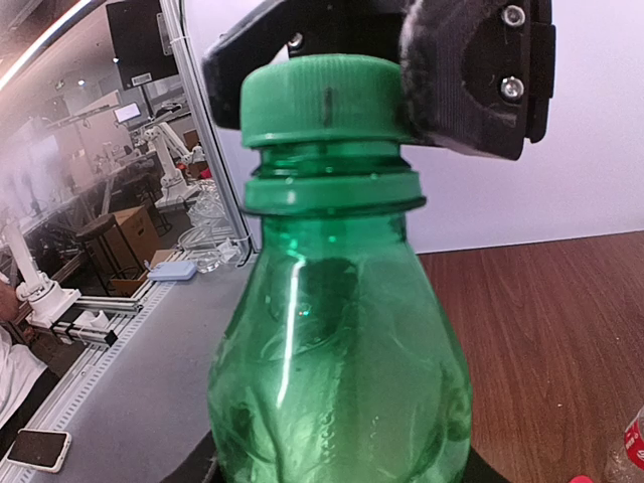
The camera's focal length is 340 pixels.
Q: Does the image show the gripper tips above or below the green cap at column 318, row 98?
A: below
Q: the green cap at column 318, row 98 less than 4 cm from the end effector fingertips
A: nope
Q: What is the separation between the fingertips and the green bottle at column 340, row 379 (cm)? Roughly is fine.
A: 5 cm
